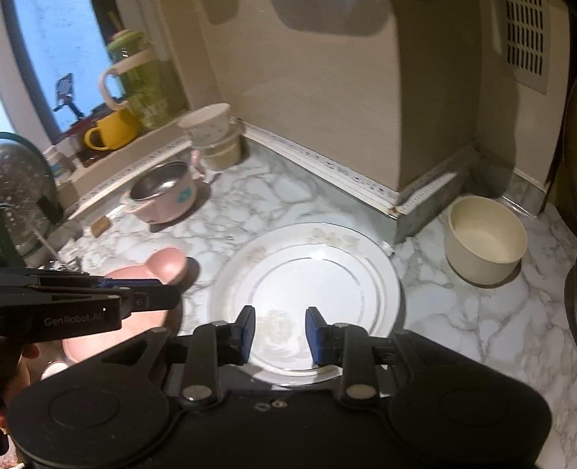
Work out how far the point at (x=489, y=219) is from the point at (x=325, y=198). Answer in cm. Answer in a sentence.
Taking depth into account, the point at (x=489, y=219) and the point at (x=325, y=198) are 25.2 centimeters apart.
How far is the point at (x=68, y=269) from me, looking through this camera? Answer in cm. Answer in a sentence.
Along the camera's viewing axis, the point at (x=68, y=269) is 42.9 centimeters out.
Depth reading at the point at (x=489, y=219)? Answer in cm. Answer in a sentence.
Seen from the camera, the point at (x=489, y=219) lies at a depth of 30.7 centimeters.
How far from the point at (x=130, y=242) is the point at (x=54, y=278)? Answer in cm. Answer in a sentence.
The actual distance between the point at (x=54, y=278) and the point at (x=130, y=242) is close to 34.0 centimeters.
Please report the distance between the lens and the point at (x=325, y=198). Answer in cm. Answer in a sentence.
Seen from the camera, the point at (x=325, y=198) lies at a depth of 42.9 centimeters.
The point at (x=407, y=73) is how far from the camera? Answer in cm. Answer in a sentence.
The camera sees the point at (x=407, y=73) at a depth of 21.6 centimeters.
